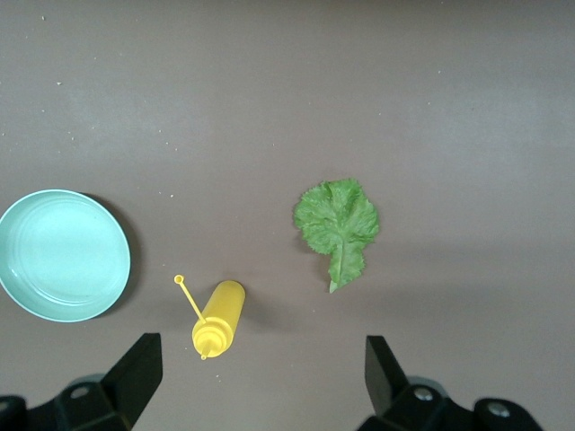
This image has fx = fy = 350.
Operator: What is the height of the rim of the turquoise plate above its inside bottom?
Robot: 1.8 cm.
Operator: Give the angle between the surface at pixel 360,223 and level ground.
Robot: 6°.
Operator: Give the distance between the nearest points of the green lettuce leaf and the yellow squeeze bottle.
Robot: 11.1 cm.
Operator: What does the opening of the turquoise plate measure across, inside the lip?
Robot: 18.9 cm.
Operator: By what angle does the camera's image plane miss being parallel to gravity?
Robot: 83°.
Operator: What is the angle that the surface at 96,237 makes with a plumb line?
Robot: 88°.
